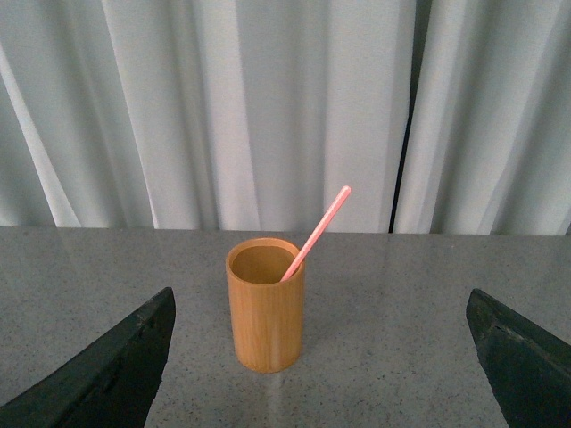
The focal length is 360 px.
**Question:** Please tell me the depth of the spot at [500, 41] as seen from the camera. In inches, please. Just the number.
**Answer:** 19.6

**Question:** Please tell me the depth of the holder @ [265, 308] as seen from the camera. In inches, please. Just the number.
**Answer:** 13.3

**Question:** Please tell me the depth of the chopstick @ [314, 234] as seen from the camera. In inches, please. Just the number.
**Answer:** 13.3

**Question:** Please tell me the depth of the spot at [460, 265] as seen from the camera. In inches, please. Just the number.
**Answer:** 22.3

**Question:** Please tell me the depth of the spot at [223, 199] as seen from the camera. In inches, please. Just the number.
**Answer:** 25.3

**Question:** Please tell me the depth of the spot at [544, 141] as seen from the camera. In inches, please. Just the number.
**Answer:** 22.7

